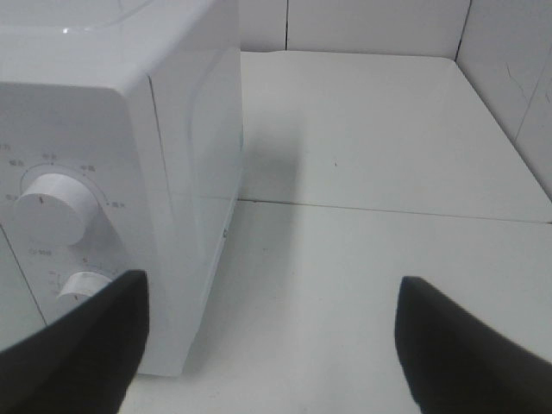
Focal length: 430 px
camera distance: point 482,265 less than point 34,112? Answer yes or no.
No.

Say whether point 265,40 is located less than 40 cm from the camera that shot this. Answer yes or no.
No.

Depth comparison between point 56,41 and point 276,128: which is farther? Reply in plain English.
Between point 56,41 and point 276,128, the more distant from the lens is point 276,128.

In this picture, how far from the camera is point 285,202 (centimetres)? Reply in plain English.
Point 285,202 appears at a camera distance of 53.6 cm.

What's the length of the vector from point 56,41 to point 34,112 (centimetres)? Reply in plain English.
Measured in 3D, the distance from point 56,41 to point 34,112 is 6.0 cm.

